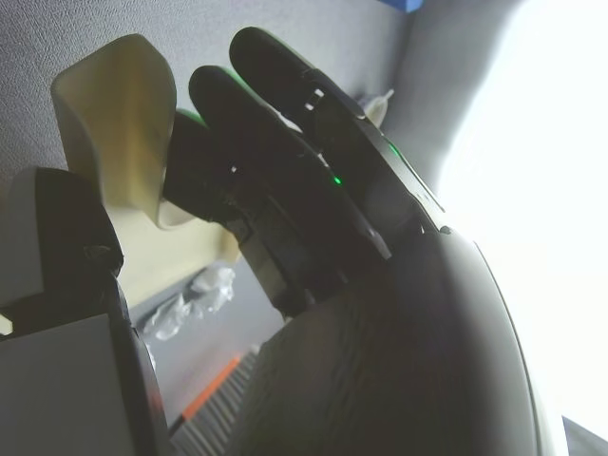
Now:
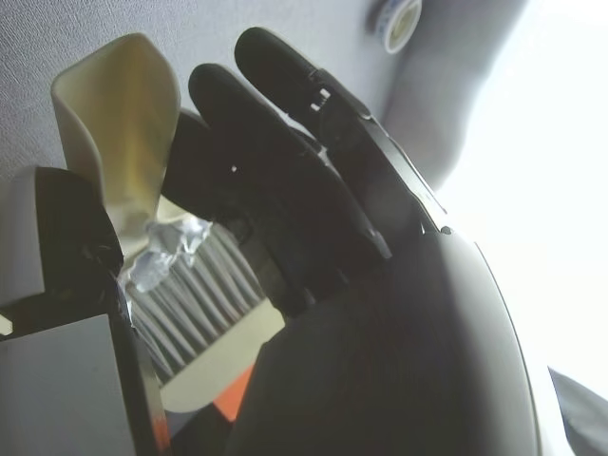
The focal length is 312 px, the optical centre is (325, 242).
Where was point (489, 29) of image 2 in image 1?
[447, 114]
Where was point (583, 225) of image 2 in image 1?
[552, 271]
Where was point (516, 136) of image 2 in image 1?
[481, 196]
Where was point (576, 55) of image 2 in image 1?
[522, 134]
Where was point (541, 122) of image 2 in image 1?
[501, 185]
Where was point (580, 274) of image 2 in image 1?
[557, 315]
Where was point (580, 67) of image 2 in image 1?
[527, 143]
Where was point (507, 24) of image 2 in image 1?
[462, 110]
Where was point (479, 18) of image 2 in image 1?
[438, 106]
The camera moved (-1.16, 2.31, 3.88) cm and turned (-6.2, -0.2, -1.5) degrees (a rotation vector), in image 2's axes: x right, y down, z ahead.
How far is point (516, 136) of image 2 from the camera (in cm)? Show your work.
Match in image 1: (481, 196)
Lens distortion: small
Without the rotation = (481, 196) rotated by (6.2, 0.2, 1.5) degrees = (487, 165)
Disparity in x = 487 − 516 = -29 px
Pixels from centre = 487 − 325 = 162 px
Depth = (focal length × move right − pixels from centre × move ahead) / disparity = (312 × (-1.16) − 162 × 3.88) / (-29) = (-361.92 − 628.56) / (-29) = -990.48 / (-29) = 34.2 cm
